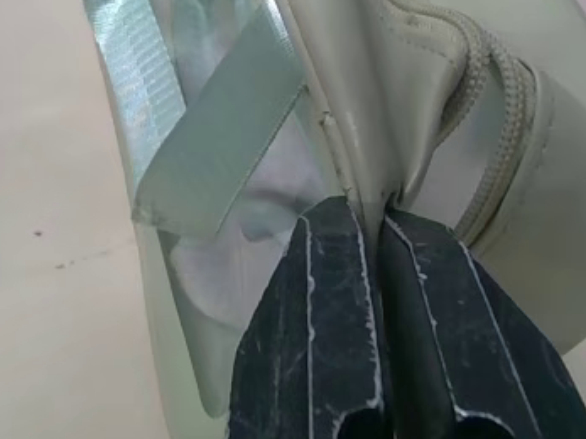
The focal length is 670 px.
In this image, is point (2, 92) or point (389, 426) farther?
point (2, 92)

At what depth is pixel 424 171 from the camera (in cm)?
9.8

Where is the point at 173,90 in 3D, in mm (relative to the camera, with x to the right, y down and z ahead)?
(-35, -38, 194)

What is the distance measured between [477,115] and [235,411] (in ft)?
0.199

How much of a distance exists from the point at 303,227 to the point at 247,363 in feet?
0.069

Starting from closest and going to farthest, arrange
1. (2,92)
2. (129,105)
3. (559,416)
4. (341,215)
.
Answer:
(559,416)
(341,215)
(129,105)
(2,92)

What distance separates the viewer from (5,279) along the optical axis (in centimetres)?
23.6

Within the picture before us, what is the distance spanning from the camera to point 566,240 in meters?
0.114

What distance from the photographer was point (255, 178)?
0.443 ft

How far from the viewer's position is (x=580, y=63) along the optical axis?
0.373 feet

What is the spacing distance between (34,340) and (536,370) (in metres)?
0.197

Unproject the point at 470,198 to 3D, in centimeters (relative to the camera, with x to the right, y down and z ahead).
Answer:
(2.8, -0.3, 10.5)

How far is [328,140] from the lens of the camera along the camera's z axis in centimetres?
9.7

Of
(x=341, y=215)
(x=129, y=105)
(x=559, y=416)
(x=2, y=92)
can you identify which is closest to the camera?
(x=559, y=416)

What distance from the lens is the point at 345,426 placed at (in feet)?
0.195

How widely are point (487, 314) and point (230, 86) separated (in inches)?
2.73

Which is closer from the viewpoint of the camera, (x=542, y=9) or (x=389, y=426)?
(x=389, y=426)

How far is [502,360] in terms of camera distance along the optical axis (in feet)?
0.215

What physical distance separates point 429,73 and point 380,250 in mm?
30

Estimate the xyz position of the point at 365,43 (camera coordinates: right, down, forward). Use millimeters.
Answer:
(12, -28, 103)

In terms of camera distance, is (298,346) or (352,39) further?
(352,39)

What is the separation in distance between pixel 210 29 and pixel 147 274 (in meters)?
0.102

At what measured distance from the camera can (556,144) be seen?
104mm
